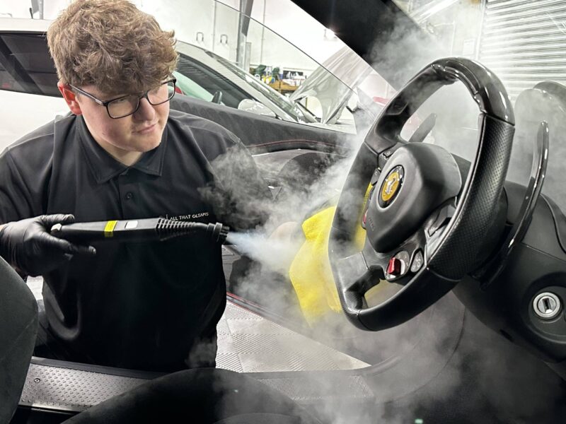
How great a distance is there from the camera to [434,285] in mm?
688

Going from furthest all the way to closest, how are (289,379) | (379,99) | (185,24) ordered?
(185,24), (379,99), (289,379)

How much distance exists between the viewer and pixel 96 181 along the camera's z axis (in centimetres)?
121

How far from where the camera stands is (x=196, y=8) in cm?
171

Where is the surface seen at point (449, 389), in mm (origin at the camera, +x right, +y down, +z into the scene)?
(375, 399, 1152)

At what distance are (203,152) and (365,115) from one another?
0.55 meters

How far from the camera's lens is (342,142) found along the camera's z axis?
190cm

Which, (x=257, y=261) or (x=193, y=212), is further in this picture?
(x=257, y=261)

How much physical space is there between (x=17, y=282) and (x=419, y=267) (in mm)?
555

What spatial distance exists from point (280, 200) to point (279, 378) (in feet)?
1.95

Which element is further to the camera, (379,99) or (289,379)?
(379,99)

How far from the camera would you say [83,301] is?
1289 millimetres

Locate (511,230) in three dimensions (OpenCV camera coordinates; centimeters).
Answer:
(34, 3, 76)

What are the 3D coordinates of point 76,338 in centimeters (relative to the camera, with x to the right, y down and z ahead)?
(-53, 32, 132)

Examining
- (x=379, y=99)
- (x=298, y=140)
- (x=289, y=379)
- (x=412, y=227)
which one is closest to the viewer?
(x=412, y=227)

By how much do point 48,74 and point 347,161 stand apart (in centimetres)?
103

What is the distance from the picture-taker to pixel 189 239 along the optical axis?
1280 mm

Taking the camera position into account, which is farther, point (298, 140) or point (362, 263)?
point (298, 140)

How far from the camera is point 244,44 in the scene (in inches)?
72.8

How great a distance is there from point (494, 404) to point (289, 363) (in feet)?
2.36

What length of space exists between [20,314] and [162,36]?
64 centimetres

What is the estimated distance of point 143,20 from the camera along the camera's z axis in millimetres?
1037

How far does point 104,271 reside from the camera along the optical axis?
4.14ft
